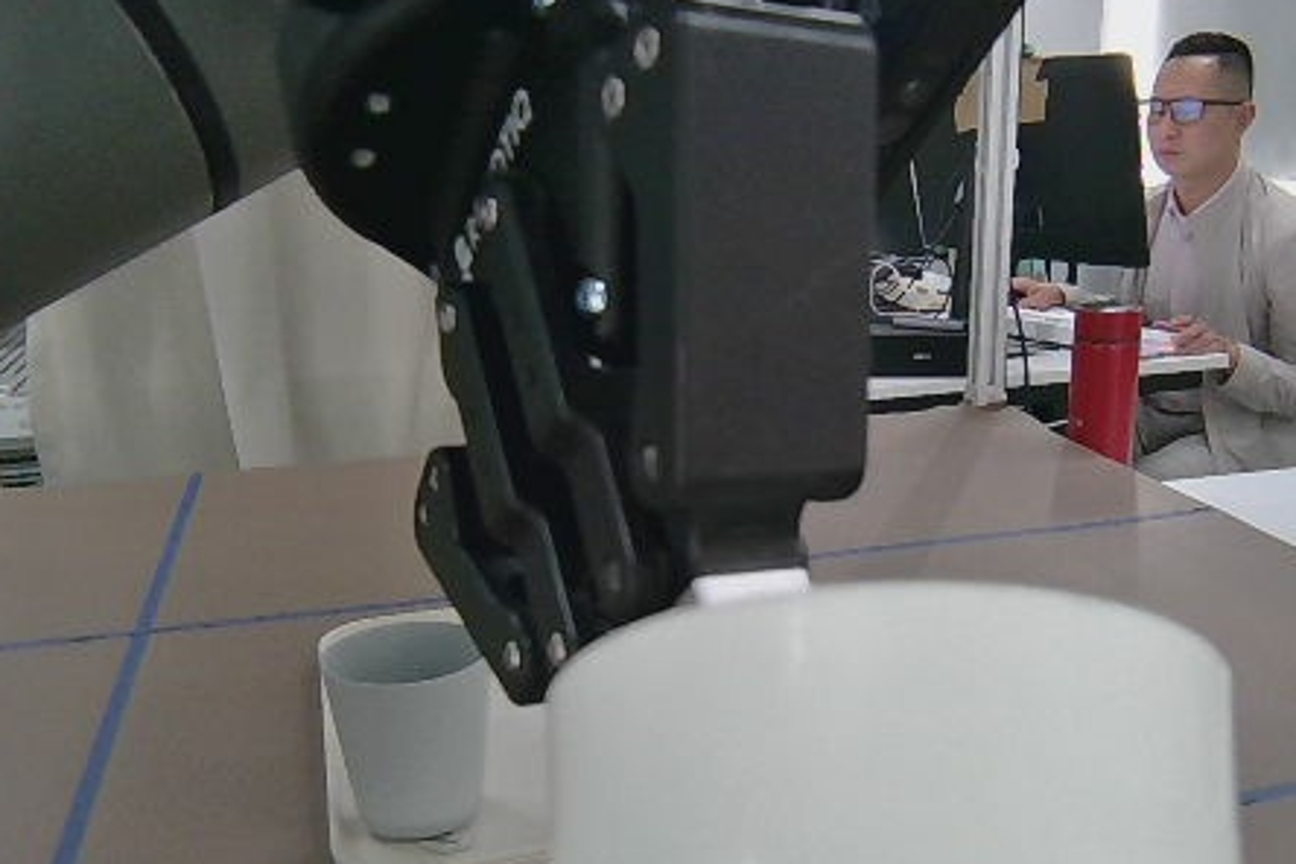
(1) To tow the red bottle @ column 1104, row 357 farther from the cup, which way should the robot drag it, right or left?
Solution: Right
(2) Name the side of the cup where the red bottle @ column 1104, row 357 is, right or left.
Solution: Right
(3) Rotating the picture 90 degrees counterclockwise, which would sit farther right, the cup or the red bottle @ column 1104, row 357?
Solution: The cup
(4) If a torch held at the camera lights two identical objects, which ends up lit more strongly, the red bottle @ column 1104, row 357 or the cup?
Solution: The cup
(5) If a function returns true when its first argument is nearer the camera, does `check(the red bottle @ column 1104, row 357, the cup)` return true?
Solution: No
